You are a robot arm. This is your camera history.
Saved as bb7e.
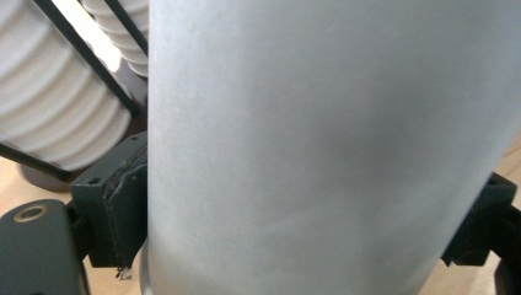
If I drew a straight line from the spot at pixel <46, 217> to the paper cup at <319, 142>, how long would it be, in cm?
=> about 6.6 cm
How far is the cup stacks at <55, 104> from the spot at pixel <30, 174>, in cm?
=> about 8.2 cm
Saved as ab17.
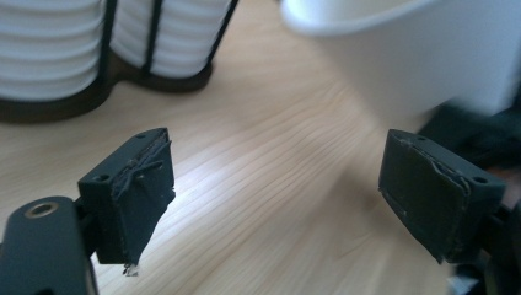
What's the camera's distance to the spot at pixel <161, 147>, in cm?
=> about 9.1 cm
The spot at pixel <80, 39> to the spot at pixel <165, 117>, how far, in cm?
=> about 7.9 cm
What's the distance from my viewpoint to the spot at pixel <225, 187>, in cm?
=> about 20.4 cm
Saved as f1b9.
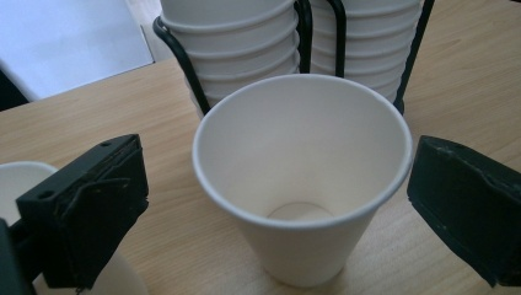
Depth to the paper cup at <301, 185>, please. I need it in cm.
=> about 18.6 cm
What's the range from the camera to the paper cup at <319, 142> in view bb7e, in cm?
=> about 4.7 cm
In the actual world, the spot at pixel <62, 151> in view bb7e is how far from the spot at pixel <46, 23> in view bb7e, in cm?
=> about 7.4 cm
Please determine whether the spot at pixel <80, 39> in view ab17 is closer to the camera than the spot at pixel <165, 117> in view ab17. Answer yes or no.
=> yes
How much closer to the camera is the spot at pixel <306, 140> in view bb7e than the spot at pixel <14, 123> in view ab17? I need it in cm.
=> 11.3 cm
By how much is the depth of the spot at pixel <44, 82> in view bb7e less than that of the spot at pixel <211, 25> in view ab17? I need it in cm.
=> 7.8 cm
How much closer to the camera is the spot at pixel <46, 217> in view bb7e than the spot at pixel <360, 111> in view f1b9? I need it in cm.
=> 6.7 cm
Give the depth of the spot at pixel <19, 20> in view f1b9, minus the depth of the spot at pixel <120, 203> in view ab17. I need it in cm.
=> 114.9 cm
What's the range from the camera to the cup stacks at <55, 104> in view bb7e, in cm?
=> about 14.8 cm
